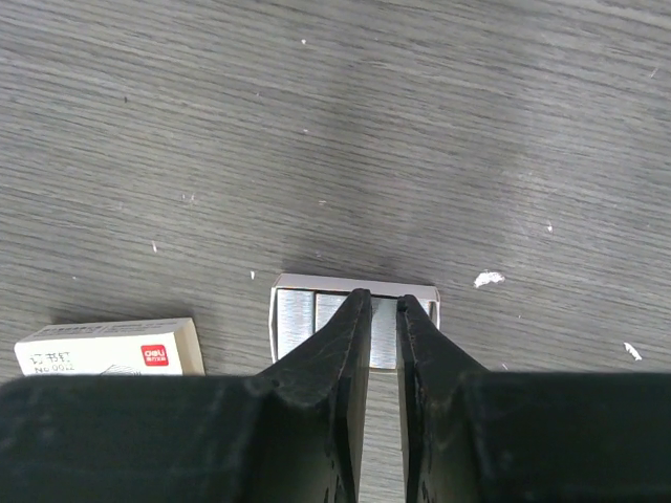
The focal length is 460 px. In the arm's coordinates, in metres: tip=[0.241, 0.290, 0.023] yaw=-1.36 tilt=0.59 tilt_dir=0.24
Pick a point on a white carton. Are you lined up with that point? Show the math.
White carton: at (137, 348)
Where the gripper would land: (382, 298)
Error right in the image ~ -0.083 m
Error up in the image ~ -0.016 m
Image right, in the arm's axes = (cos(yaw), sin(yaw)) = (cos(-1.36), sin(-1.36)) = (0.209, -0.978)
Image up, in the arm's axes = (-sin(yaw), cos(yaw)) = (0.978, 0.209)
Move = error right * image right + error up * image up = -0.083 * (0.209, -0.978) + (-0.016) * (0.978, 0.209) = (-0.033, 0.078) m
Goal = tip + move = (0.241, 0.290) + (-0.033, 0.078) = (0.208, 0.368) m
Length of the move = sqrt((-0.033)**2 + 0.078**2) = 0.085 m
Lined up (within 0.02 m)? 0.085 >= 0.02, so no
